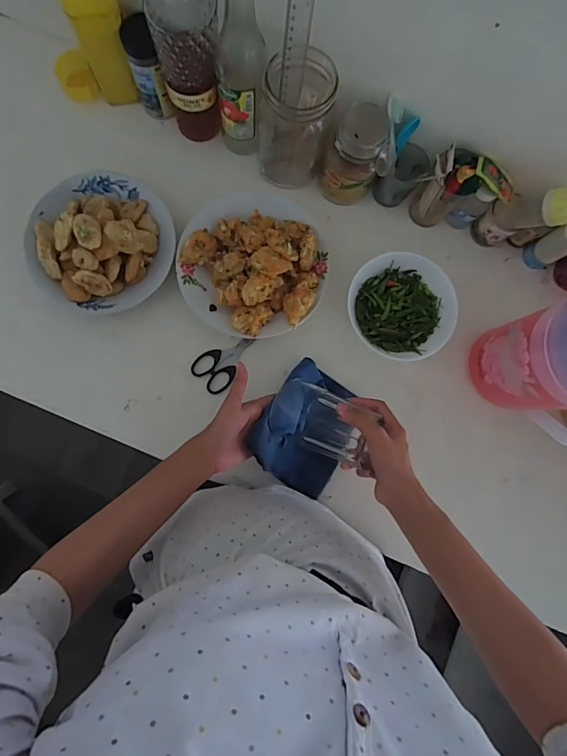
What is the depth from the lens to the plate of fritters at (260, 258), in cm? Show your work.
Edges: (176, 266), (327, 266)
Physical span across the view ≈ 20.6 cm
Span in pixels = 327 − 176 = 151 px
Focal length ≈ 420 px
Distance from the camera = focal length × physical span ÷ span in pixels = 420 × 20.6 ÷ 151 = 57.3 cm
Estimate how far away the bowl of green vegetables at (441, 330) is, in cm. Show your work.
Edges: (346, 306), (458, 306)
Physical span across the view ≈ 15.6 cm
Span in pixels = 458 − 346 = 112 px
Distance from the camera = focal length × physical span ÷ span in pixels = 420 × 15.6 ÷ 112 = 58.5 cm
